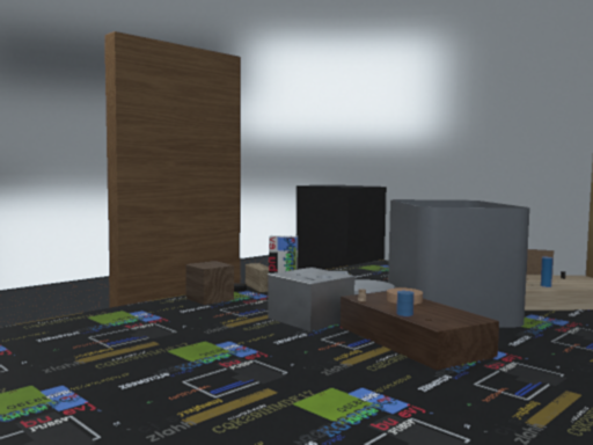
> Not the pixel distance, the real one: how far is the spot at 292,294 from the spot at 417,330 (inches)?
6.8 inches
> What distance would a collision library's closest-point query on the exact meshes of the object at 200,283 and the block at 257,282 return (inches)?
2.4 inches
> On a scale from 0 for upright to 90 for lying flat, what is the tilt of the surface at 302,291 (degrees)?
0 degrees
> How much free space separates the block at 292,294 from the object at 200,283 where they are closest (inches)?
4.2 inches
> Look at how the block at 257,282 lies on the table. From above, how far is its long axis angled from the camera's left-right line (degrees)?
64 degrees
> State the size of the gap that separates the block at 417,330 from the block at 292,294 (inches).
0.4 inches
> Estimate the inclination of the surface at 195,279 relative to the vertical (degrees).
0 degrees
